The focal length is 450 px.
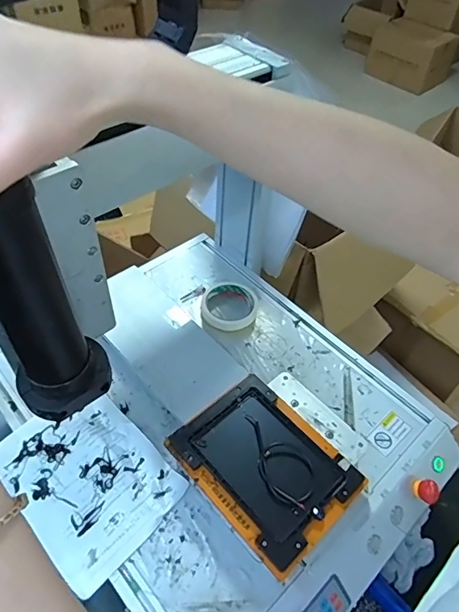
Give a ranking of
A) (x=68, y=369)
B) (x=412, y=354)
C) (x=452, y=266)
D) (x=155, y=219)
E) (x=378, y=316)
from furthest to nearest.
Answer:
(x=412, y=354), (x=378, y=316), (x=155, y=219), (x=68, y=369), (x=452, y=266)

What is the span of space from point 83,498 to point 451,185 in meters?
0.521

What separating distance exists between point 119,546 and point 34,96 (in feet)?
1.605

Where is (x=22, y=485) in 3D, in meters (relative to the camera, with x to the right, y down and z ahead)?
(-0.258, 0.224, 0.560)

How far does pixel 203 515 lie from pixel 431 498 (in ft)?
0.992

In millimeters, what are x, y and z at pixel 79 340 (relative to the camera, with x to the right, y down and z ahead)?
(-129, 29, 387)

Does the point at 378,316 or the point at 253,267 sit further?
the point at 378,316

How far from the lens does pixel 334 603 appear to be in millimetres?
512

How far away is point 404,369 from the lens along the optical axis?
5.122 ft

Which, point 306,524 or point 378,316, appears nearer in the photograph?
point 306,524

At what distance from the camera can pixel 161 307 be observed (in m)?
0.728

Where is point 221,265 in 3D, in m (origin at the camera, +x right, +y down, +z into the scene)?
(-0.016, -0.076, 0.846)

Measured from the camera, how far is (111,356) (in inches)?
27.11

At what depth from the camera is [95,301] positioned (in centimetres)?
44.8

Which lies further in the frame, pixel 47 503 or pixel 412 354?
pixel 412 354

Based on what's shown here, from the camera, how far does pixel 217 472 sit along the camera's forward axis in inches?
20.52

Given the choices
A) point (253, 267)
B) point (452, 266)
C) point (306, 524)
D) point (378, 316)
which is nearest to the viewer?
point (452, 266)

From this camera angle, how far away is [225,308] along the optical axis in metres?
0.770

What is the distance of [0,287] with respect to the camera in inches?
11.72

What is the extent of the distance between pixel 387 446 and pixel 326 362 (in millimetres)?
152

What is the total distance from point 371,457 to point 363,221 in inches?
16.57

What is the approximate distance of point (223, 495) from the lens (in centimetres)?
51.5

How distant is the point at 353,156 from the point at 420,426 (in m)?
0.512
